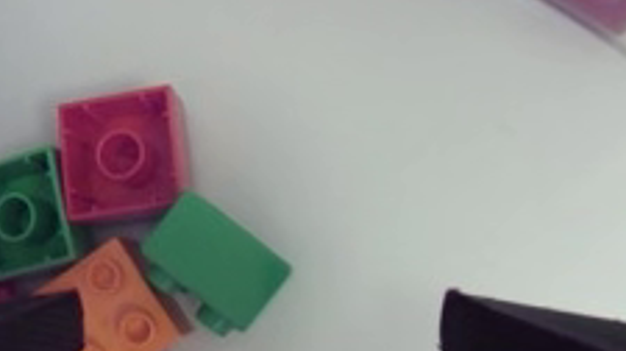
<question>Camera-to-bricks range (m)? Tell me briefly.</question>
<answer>The camera is 0.148 metres from the bricks.</answer>
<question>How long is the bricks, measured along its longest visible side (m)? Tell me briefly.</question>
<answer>About 0.032 metres.</answer>
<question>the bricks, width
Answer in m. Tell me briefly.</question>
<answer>Close to 0.021 metres.</answer>
